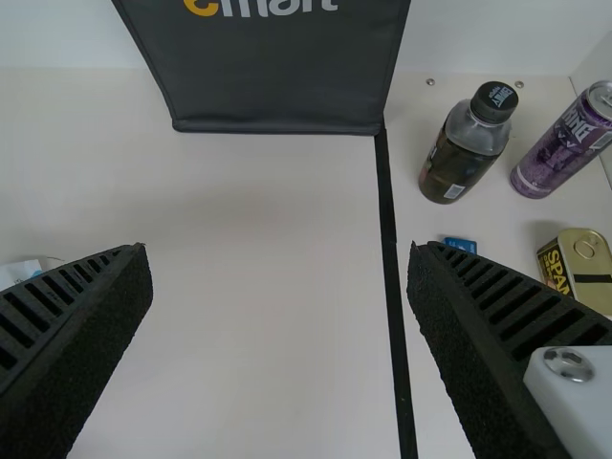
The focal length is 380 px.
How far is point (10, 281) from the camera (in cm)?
44.6
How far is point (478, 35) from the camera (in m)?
0.544
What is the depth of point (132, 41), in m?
0.556
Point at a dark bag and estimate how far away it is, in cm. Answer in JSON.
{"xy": [278, 77], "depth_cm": 45.7}
